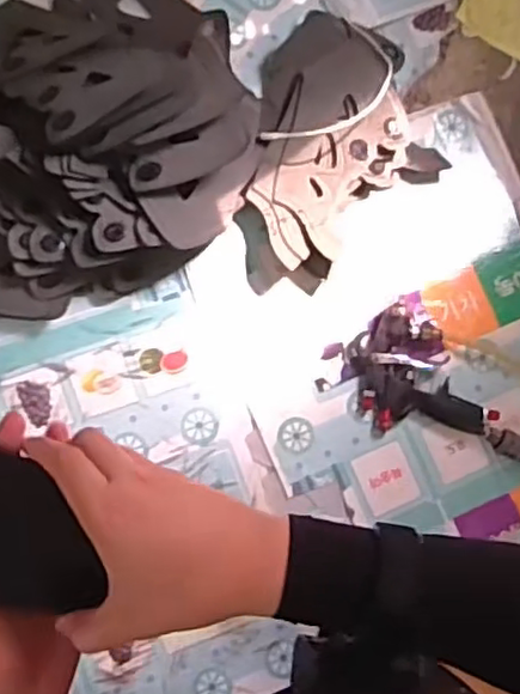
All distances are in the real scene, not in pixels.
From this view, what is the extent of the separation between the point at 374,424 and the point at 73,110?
0.44m

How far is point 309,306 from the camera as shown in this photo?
840 mm

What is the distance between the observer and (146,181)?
0.77m

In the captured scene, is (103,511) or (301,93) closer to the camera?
(103,511)

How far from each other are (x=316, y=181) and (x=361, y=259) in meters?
0.10

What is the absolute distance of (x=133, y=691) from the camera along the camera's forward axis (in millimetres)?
744

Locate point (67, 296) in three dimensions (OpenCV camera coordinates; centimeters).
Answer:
(-20.3, -5.2, 79.6)

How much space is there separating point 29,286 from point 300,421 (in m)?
0.32

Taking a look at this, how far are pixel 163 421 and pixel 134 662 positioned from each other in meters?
0.25

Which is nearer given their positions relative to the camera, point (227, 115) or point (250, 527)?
point (250, 527)

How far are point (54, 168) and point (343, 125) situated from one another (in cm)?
31.4

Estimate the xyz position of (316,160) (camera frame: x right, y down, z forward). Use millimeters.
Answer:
(62, -202, 836)

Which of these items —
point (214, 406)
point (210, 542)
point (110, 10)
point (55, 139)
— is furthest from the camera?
point (110, 10)

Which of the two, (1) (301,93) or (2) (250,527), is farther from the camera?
(1) (301,93)

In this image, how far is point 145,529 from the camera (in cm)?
39.0

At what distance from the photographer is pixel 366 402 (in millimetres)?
822

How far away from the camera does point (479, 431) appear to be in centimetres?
82.1

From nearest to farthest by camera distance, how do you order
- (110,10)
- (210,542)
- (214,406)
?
1. (210,542)
2. (214,406)
3. (110,10)

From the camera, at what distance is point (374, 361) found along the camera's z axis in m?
0.82

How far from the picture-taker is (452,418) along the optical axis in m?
0.82

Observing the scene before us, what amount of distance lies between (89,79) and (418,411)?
0.48m

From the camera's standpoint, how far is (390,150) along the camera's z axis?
2.754 ft

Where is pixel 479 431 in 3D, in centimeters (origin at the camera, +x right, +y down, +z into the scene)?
(24.4, 9.5, 82.1)
